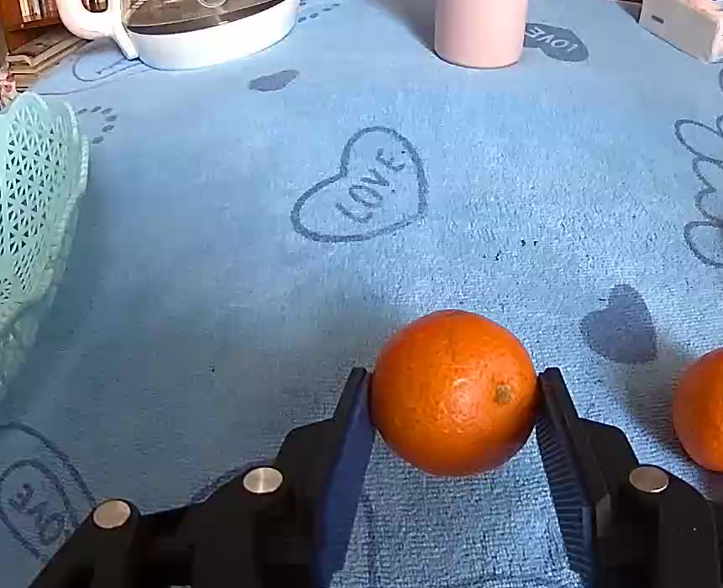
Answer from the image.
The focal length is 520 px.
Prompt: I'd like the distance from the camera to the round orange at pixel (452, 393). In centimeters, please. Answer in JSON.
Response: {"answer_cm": 10.1}

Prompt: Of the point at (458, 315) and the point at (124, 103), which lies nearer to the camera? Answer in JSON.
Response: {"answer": "point at (458, 315)"}

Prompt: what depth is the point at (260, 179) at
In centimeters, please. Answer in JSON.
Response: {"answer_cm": 23.6}

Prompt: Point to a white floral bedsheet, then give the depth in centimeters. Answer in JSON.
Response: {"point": null, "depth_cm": null}

